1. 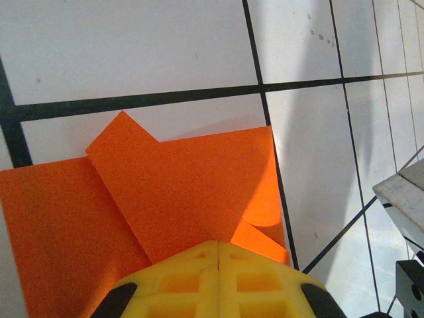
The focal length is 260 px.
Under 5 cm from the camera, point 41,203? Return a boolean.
false
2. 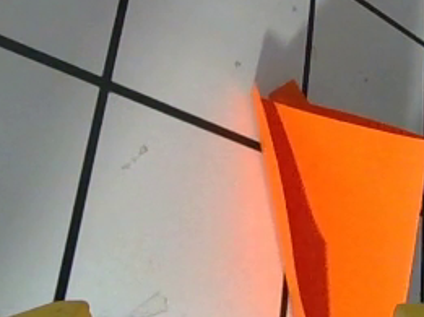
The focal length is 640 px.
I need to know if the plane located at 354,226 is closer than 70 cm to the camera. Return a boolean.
true
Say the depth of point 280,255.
Measured from the camera, point 280,255 is 27.0 cm away.
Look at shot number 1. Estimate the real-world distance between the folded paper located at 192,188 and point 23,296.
The real-world distance between the folded paper located at 192,188 and point 23,296 is approximately 5.3 cm.
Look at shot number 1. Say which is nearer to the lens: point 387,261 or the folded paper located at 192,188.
Of point 387,261 and the folded paper located at 192,188, the camera is closer to the folded paper located at 192,188.
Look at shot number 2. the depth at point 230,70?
Measured from the camera, point 230,70 is 26.5 cm away.
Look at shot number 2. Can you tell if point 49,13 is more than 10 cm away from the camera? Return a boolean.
true
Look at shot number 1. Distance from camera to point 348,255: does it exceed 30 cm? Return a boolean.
false
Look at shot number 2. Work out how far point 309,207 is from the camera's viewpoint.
Point 309,207 has a depth from the camera of 27.3 cm.
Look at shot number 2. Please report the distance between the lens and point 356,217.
Point 356,217 sits 27.7 cm from the camera.
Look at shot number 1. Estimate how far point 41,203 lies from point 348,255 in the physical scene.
The segment joining point 348,255 and point 41,203 has a length of 18.7 cm.
